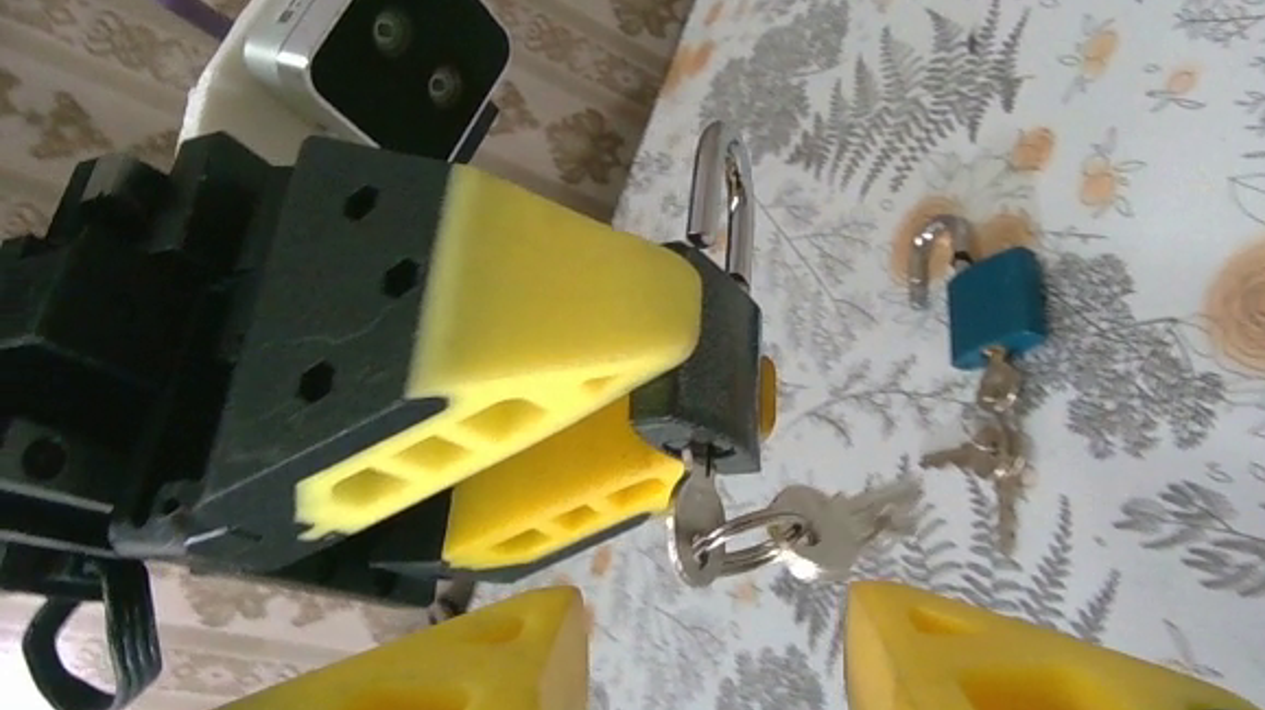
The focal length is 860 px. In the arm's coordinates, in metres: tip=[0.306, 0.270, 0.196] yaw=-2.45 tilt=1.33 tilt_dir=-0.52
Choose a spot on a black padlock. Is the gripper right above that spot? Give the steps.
Black padlock: at (702, 368)
Spot straight below the gripper: below the image
Error right in the image ~ -0.007 m
Error up in the image ~ 0.039 m
Image right, in the arm's axes = (cos(yaw), sin(yaw)) = (cos(-2.45), sin(-2.45)) = (-0.770, -0.638)
Image up, in the arm's axes = (-sin(yaw), cos(yaw)) = (0.638, -0.770)
Move = error right * image right + error up * image up = -0.007 * (-0.770, -0.638) + 0.039 * (0.638, -0.770) = (0.030, -0.026) m
Target = tip + move = (0.306, 0.270) + (0.030, -0.026) = (0.336, 0.244) m
Distance to move = sqrt(0.030**2 + (-0.026)**2) = 0.040 m
Lined up (within 0.02 m)? 0.040 >= 0.02, so no
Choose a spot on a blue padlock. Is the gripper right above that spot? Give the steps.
Blue padlock: at (995, 302)
Spot straight below the gripper: below the image
Error right in the image ~ -0.052 m
Error up in the image ~ 0.158 m
Image right, in the arm's axes = (cos(yaw), sin(yaw)) = (cos(-2.45), sin(-2.45)) = (-0.770, -0.638)
Image up, in the arm's axes = (-sin(yaw), cos(yaw)) = (0.638, -0.770)
Move = error right * image right + error up * image up = -0.052 * (-0.770, -0.638) + 0.158 * (0.638, -0.770) = (0.141, -0.088) m
Target = tip + move = (0.306, 0.270) + (0.141, -0.088) = (0.447, 0.182) m
Distance to move = sqrt(0.141**2 + (-0.088)**2) = 0.166 m
Lined up (within 0.02 m)? 0.166 >= 0.02, so no
